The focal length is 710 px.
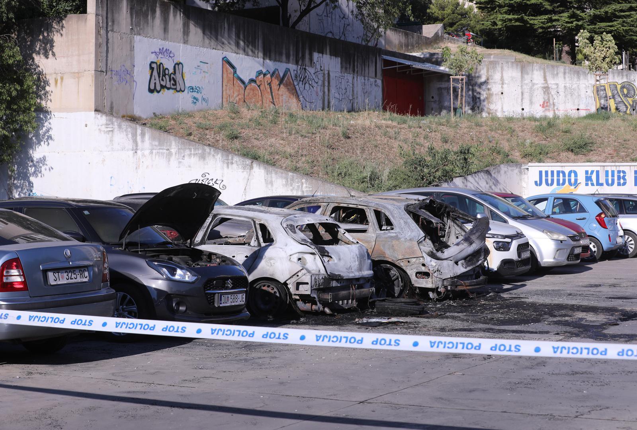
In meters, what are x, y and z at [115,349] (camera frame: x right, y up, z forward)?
(-2.27, -1.50, 7.97)

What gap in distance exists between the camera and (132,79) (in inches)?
1065

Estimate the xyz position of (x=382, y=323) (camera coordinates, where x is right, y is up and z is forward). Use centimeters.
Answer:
(83, -141, 925)

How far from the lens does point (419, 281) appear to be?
10500 millimetres

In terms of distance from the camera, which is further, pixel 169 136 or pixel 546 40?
pixel 546 40

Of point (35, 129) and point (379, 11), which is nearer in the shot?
point (35, 129)

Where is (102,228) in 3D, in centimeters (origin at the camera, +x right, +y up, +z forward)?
(-269, -17, 892)

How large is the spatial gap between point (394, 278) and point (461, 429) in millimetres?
5868

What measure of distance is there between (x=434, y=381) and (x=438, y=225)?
5548mm

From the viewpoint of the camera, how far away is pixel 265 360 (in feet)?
24.1

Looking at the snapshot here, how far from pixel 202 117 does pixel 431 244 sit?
20118mm

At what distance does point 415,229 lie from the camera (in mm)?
10633

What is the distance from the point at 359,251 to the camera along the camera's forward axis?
9930mm

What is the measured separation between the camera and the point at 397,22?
62125mm

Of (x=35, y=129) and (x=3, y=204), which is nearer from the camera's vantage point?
(x=3, y=204)

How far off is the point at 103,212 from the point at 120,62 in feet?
61.4

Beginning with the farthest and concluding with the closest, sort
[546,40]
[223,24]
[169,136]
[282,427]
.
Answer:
1. [546,40]
2. [223,24]
3. [169,136]
4. [282,427]

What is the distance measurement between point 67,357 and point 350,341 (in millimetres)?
4063

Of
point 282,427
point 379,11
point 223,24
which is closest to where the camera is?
point 282,427

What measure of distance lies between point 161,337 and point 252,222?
2153mm

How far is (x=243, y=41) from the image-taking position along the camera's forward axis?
3166 cm

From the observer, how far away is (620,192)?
2534cm

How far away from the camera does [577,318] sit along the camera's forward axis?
9734 millimetres
